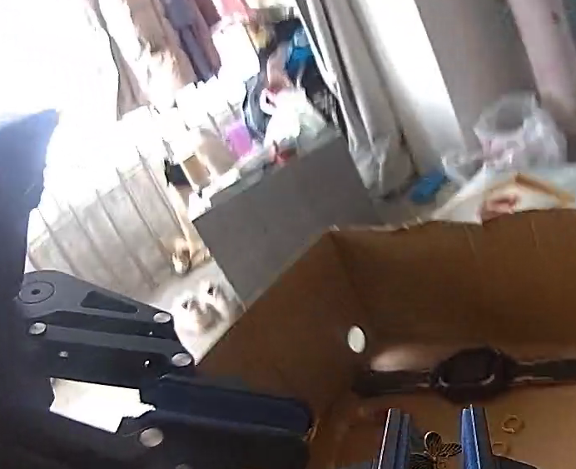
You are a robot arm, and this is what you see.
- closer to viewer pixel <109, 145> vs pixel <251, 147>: Pixel <251, 147>.
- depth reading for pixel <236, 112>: 2.69 meters.
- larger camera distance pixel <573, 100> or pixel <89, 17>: Pixel <89, 17>.
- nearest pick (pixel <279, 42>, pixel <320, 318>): Pixel <320, 318>.
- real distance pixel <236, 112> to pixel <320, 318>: 2.45 meters.
